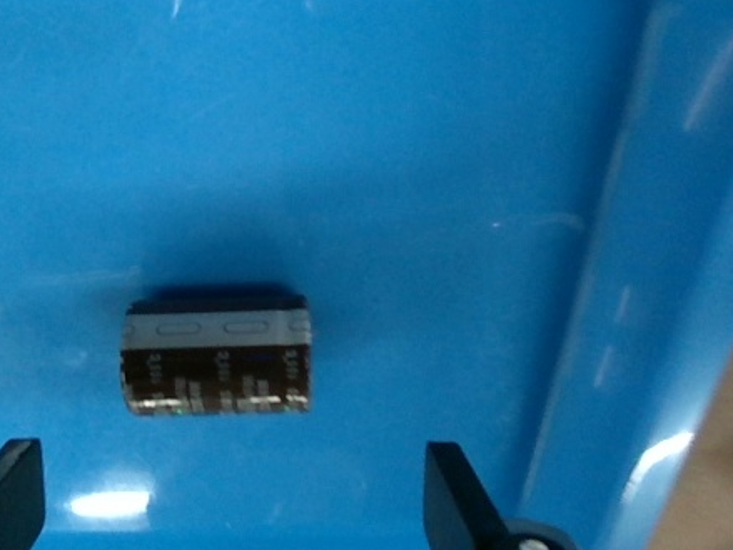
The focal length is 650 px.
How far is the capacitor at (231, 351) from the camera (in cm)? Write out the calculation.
True span ≈ 4.5 cm
Edge pixels: (121, 351), (311, 351)
Apparent span = 311 - 121 = 190 px
Distance from the camera = focal length × true span / apparent span = 650 × 4.5 / 190 = 15.4 cm
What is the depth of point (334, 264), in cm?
17.0
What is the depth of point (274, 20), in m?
0.14
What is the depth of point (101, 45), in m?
0.14
